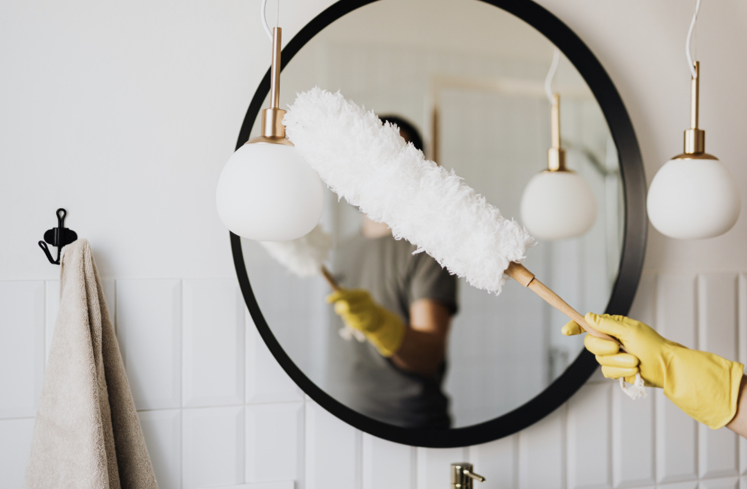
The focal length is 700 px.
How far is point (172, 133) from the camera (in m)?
1.17
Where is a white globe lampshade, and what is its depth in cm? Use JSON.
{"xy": [269, 193], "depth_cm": 84.1}
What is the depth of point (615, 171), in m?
1.37
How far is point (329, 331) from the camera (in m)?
1.20
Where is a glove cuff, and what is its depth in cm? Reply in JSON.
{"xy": [703, 386], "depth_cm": 103.5}
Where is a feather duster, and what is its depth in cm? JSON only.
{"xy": [414, 198], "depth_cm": 88.2}
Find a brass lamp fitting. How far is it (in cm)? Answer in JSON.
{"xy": [273, 112], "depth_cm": 87.8}
